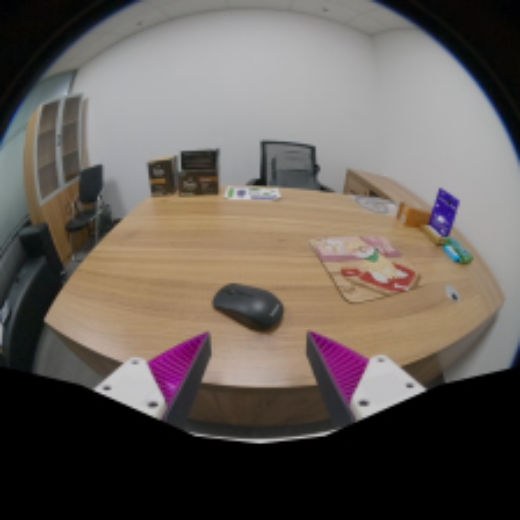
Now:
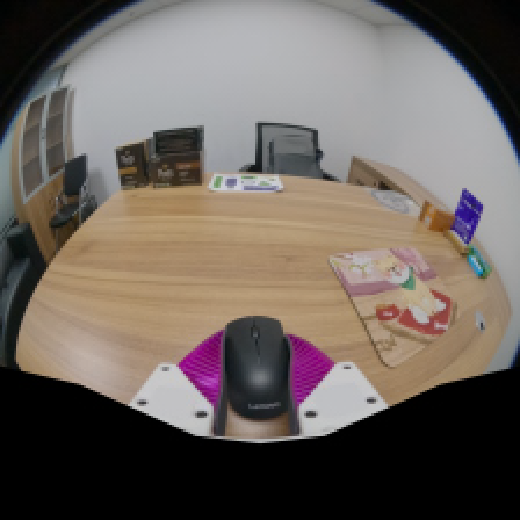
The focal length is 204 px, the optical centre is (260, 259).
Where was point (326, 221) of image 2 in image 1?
[311, 219]
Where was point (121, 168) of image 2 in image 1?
[152, 178]
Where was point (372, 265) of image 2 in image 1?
[342, 245]
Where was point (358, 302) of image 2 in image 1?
[328, 265]
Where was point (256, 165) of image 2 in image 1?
[261, 180]
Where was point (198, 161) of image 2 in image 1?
[216, 176]
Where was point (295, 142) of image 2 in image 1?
[295, 158]
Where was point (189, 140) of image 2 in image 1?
[209, 160]
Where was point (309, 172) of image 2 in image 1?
[307, 185]
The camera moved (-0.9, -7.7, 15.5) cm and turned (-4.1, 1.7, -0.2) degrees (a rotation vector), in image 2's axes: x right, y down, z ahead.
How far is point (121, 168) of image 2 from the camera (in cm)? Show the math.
In image 1: (152, 178)
Lens distortion: too large to triangulate
Depth by eye ≈ 45.5 cm
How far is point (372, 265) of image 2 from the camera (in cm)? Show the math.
In image 1: (342, 245)
Lens distortion: too large to triangulate
Depth by eye ≈ 31.5 cm
